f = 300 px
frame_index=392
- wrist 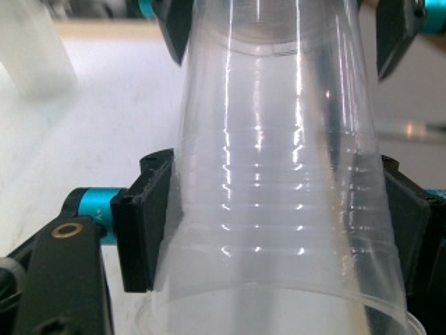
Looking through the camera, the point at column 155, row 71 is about 441 mm away.
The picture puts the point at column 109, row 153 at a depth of 330 mm.
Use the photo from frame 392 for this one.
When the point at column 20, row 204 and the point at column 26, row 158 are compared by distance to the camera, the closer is the point at column 20, row 204.
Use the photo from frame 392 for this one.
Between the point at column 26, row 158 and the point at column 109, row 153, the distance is 84 mm.
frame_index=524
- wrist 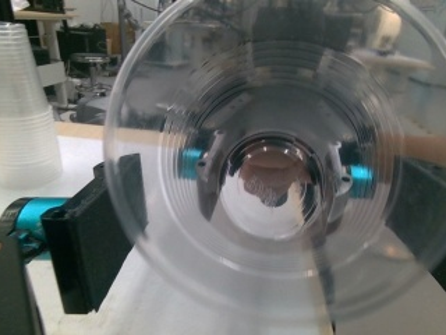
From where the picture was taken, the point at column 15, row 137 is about 345 mm away.
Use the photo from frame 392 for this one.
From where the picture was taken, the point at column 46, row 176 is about 306 mm away.
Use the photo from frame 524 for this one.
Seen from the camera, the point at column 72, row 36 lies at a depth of 3218 mm.
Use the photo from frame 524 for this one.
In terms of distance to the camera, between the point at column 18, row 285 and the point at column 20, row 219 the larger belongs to the point at column 20, row 219.
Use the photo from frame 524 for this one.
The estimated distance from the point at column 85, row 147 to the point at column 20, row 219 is 455 mm.
